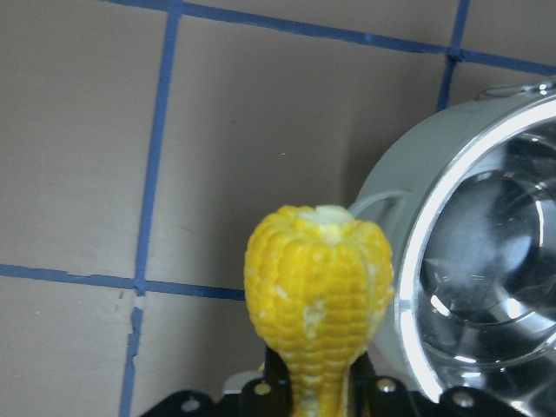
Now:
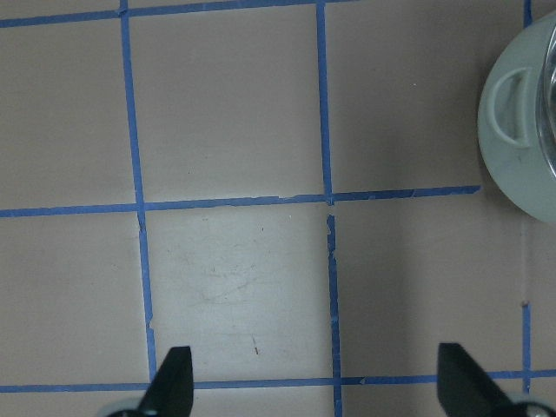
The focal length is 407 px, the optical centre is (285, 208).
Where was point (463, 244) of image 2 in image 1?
hidden
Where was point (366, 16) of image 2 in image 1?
[226, 48]
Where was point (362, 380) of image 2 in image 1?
out of view
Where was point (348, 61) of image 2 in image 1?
[192, 106]
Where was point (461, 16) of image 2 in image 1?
[354, 80]
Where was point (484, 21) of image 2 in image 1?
[382, 93]
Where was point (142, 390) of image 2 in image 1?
out of view
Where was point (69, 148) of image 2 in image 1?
out of view
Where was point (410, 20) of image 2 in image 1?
[286, 69]
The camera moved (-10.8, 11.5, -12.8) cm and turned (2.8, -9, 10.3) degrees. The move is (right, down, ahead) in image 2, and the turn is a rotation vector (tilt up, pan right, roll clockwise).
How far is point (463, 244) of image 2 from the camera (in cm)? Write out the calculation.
Same point in image 1: hidden, so can't triangulate
Estimated depth ~ 49.4 cm
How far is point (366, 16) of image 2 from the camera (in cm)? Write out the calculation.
Same point in image 1: (226, 48)
Lens distortion: small
With the camera's turn undone = (226, 48) rotated by (-2.8, 9, -10.3) degrees = (266, 80)
Parallax in x = 266 - 366 = -100 px
Pixels from centre = 266 - 285 = -19 px
Depth = (focal length * move right - pixels from centre * move ahead) / parallax = (407 * (-10.8) - (-19) * (-12.8)) / (-100) = (-4395.6 - 243.2) / (-100) = -4638.8 / (-100) = 46.4 cm
